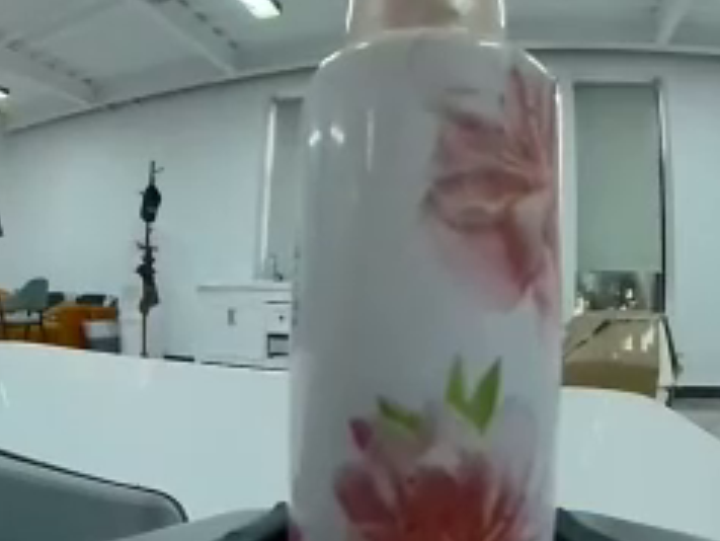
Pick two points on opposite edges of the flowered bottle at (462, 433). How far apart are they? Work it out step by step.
Actual span ≈ 5.0 cm
Edges: (294, 426), (555, 437)
Span in the image = √((555 - 294)² + (437 - 426)²) = 261 px
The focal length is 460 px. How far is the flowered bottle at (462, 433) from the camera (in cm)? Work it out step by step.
Distance from the camera = focal length × actual span / span in the image = 460 × 5.0 / 261 = 8.8 cm
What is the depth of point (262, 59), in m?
3.690
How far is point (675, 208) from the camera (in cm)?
330.9
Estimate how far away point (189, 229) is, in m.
4.061
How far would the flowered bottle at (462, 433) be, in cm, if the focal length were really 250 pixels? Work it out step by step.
Distance from the camera = focal length × actual span / span in the image = 250 × 5.0 / 261 = 4.8 cm
